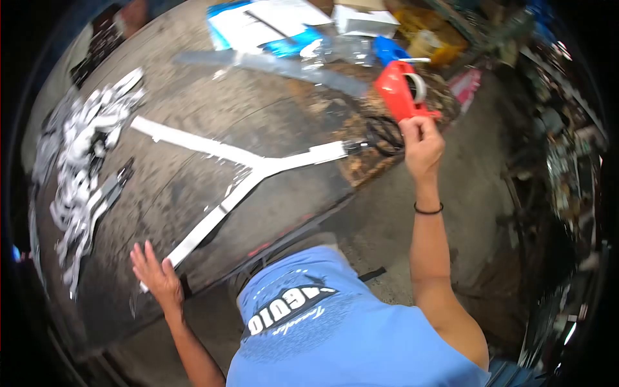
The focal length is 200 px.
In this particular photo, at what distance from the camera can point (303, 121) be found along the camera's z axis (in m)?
0.445

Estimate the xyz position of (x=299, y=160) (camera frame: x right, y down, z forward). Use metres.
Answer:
(-0.026, -0.078, 0.418)

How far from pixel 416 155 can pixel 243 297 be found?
0.467 metres

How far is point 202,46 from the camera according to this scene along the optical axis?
1.390 feet

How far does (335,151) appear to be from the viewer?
1.403 feet

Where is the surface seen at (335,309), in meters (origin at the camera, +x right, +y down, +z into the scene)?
(0.034, 0.157, 0.243)

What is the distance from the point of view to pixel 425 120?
0.870ft

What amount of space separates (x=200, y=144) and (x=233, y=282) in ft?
1.216

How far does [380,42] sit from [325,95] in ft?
1.001

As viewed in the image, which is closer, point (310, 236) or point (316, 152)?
point (316, 152)

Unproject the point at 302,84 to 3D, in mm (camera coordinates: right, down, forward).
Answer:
(-23, -290, 454)

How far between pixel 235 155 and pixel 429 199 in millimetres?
398

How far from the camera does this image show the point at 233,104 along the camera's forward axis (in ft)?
1.390

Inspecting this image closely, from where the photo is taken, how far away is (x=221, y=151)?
1.330 ft

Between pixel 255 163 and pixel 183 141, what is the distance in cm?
20.2

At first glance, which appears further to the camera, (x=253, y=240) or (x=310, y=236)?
(x=310, y=236)

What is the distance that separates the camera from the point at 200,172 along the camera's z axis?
39.3 centimetres

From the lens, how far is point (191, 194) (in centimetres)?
38.2

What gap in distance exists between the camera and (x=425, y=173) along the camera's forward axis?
0.944 ft

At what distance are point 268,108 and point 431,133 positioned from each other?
358mm
